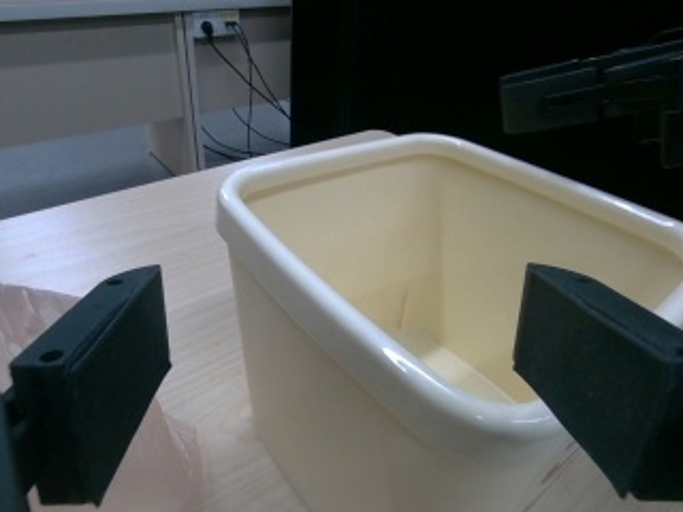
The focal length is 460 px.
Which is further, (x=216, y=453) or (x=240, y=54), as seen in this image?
(x=240, y=54)

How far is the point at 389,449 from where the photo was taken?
15.7 cm

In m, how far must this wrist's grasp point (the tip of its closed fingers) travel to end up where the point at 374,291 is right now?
0.19

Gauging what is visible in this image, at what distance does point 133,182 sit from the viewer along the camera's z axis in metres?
1.92

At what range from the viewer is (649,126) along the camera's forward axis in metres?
0.24

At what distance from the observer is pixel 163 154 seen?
6.656ft

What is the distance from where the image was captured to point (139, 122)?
1.58 metres

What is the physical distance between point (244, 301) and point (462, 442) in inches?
4.57

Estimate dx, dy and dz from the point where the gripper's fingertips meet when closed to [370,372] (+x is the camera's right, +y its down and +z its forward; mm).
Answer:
(8, 27, 24)

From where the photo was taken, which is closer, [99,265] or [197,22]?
[99,265]

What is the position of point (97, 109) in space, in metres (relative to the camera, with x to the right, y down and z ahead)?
(-0.810, -0.485, 1.470)

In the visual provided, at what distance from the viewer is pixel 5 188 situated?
1789mm

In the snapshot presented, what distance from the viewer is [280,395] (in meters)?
0.22

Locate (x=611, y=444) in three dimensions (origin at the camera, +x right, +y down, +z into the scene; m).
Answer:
(0.041, 0.029, 0.074)

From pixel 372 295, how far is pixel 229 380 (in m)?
0.11

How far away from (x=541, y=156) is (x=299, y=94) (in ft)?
2.69

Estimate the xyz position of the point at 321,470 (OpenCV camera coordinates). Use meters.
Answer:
(-0.009, 0.097, 0.208)

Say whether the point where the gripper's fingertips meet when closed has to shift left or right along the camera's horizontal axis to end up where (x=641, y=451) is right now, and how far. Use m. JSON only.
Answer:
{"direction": "right", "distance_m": 0.042}

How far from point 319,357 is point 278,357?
0.04 m

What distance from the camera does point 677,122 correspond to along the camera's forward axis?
8.39 inches

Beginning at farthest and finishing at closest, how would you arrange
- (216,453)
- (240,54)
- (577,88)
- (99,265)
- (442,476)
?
(240,54) > (99,265) > (216,453) > (577,88) > (442,476)

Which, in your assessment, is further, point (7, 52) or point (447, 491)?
point (7, 52)

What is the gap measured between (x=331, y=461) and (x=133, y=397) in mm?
137

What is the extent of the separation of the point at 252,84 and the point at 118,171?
2.528ft

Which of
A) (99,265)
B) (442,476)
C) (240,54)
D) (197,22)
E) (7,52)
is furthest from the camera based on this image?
(240,54)

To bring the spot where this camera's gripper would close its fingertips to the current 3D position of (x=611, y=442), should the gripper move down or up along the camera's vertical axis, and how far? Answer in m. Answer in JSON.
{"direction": "down", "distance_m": 0.021}

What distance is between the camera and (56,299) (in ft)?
0.58
